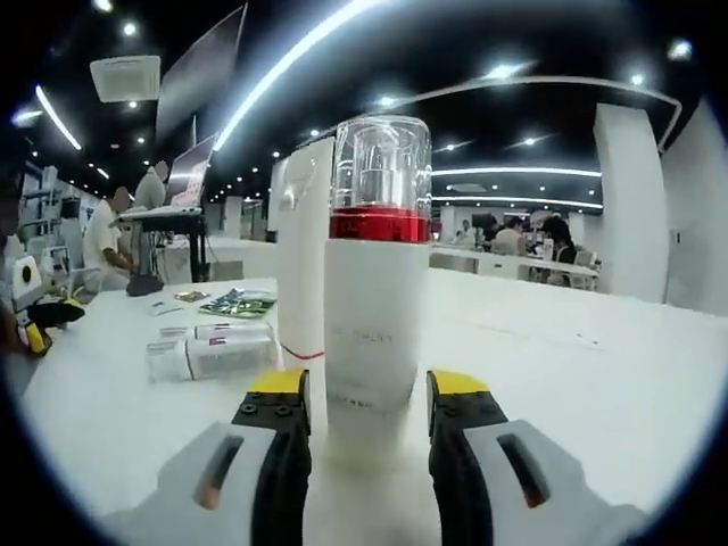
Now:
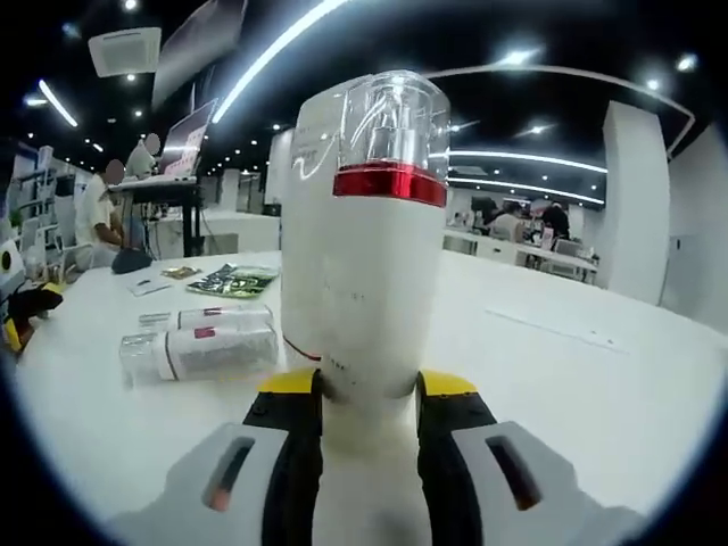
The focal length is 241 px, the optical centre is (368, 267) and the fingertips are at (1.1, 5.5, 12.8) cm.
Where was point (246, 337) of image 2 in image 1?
[251, 344]
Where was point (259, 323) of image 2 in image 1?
[262, 335]
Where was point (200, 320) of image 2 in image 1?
[213, 332]
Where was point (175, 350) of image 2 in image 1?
[193, 354]
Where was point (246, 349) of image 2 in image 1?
[252, 354]
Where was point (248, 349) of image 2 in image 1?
[253, 354]
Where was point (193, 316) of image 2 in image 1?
[207, 329]
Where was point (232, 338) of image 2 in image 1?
[240, 345]
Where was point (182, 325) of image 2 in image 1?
[198, 336]
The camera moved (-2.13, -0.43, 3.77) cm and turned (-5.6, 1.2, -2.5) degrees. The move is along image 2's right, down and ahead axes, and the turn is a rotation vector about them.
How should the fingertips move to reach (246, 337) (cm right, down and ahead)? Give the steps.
Match in image 1: (251, 344)
Lens distortion: too large to triangulate
Estimated depth ≈ 14.3 cm
Right of the camera ≈ -8.3 cm
Down from the camera ≈ 4.8 cm
Offset = (right, down, depth) − fingertips = (-8.3, 4.8, 14.3) − (1.1, 5.5, 12.8) = (-9.4, -0.7, 1.5) cm
Between the fingers? no
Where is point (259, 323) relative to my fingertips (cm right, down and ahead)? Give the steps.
Match in image 1: (262, 335)
Lens distortion: too large to triangulate
Estimated depth ≈ 16.1 cm
Right of the camera ≈ -8.0 cm
Down from the camera ≈ 4.2 cm
Offset = (right, down, depth) − fingertips = (-8.0, 4.2, 16.1) − (1.1, 5.5, 12.8) = (-9.1, -1.3, 3.3) cm
Between the fingers? no
